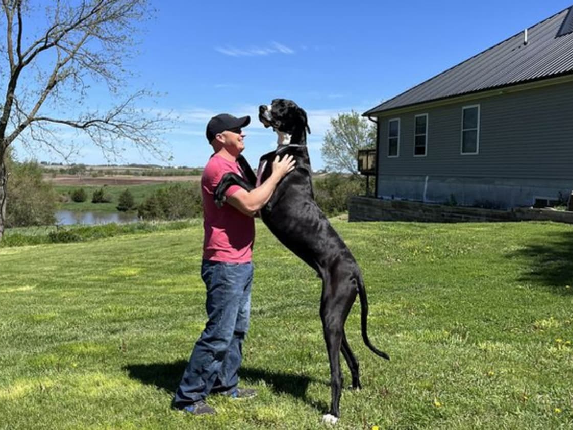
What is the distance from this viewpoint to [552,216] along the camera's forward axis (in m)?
13.7

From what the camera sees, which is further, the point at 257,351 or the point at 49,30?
the point at 49,30

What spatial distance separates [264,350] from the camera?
5.16 metres

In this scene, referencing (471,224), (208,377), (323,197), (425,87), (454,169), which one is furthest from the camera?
(323,197)

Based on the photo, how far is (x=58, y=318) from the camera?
7.24m

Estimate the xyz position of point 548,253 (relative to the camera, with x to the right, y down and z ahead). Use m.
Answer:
(4.62, 0.68, 9.73)

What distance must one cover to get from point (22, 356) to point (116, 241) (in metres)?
14.7

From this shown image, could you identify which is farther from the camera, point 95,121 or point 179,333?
point 95,121

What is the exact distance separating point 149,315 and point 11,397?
329 centimetres

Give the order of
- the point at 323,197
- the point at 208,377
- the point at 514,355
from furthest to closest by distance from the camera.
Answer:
the point at 323,197 → the point at 514,355 → the point at 208,377

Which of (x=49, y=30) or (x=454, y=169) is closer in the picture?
(x=454, y=169)

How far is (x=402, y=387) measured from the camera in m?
4.01

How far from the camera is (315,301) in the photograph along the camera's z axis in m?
7.73

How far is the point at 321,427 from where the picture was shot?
11.1 ft

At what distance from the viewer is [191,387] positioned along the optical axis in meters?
3.64

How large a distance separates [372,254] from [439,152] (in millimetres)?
10547

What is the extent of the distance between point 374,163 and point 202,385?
23.2 m

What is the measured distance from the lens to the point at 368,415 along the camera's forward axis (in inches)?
139

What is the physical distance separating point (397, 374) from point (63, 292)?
703 cm

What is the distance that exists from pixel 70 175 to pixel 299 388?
39.9 m

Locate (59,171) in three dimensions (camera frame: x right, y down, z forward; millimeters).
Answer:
(-19001, -3610, 46508)

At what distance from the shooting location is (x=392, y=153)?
2403 centimetres

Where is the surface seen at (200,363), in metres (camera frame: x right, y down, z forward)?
(-0.55, 0.96, 3.58)
